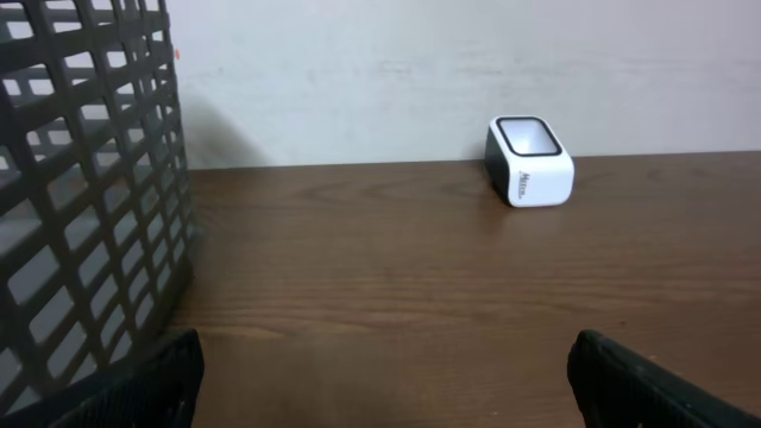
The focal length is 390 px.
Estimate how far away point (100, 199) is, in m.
0.206
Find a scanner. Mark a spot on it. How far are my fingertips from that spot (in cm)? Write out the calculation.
Where the fingertips would meet: pixel (378, 351), depth ≈ 9.5 cm
Scanner: pixel (530, 161), depth ≈ 46.4 cm
Ahead = object depth - fingertip depth = 46.4 - 9.5 = 36.9 cm
Right of the fingertips ≈ 17.9 cm
Down from the fingertips ≈ -9.8 cm
Distance = √(ahead² + right² + down²) = √(36.9² + 17.9² + (-9.8)²) = 42.2 cm
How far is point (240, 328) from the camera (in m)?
0.323
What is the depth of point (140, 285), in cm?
26.4
